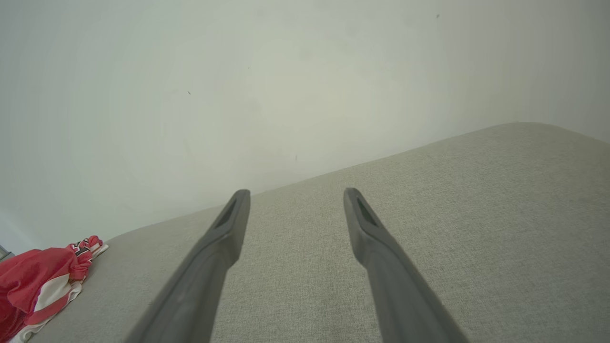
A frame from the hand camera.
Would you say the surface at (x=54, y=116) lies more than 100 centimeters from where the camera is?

no

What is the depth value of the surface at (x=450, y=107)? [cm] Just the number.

52.4

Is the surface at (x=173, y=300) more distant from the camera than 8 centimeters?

no

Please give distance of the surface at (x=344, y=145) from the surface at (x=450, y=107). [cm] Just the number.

25.1

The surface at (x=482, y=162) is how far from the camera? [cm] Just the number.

31.5

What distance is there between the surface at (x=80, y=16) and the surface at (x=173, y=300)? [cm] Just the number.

79.3

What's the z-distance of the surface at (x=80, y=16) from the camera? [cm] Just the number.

50.4

